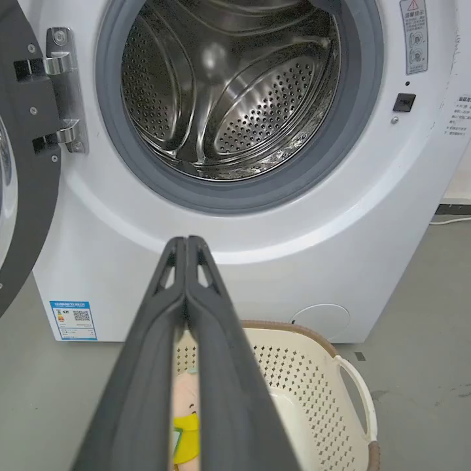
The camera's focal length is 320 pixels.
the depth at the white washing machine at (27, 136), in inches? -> Close to 12.6 in.
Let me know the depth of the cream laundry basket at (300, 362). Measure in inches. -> That's 20.4 in.
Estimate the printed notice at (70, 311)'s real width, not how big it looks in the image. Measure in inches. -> Approximately 2.7 in.
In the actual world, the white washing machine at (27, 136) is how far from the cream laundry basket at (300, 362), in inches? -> Around 19.9 in, point to point.
